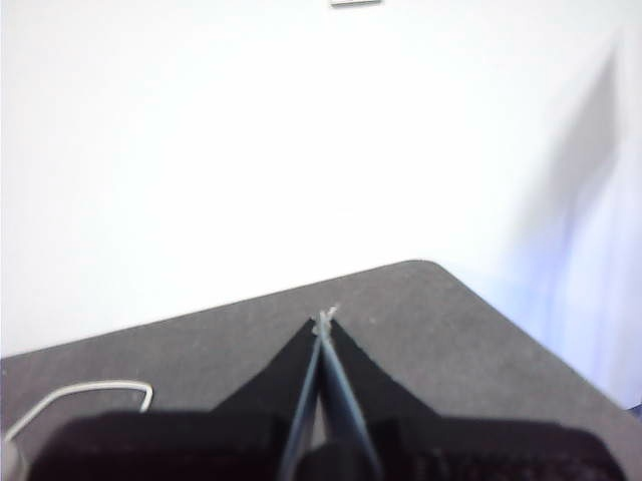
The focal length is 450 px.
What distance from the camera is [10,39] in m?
0.60

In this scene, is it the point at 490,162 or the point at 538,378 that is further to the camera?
the point at 490,162

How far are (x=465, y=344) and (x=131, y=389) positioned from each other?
467 millimetres

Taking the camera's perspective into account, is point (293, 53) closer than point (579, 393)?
No

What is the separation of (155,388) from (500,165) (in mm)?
696

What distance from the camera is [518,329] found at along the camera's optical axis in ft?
2.17

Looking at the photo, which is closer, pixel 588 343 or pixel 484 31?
pixel 484 31

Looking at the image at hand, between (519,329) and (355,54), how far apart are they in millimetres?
490

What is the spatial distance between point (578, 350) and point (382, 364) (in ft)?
2.43

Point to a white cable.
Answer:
(102, 385)

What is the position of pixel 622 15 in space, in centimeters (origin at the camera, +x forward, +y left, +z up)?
(82.6, -53.8, 41.1)

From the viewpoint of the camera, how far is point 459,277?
0.93m

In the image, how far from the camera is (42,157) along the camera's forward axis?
0.66m

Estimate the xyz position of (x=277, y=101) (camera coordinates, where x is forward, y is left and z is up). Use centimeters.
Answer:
(71.6, 8.2, 21.8)

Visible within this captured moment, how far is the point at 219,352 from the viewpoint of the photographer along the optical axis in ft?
2.24

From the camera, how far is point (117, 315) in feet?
2.52

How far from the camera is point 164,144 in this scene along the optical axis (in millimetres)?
693

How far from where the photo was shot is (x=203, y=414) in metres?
0.06
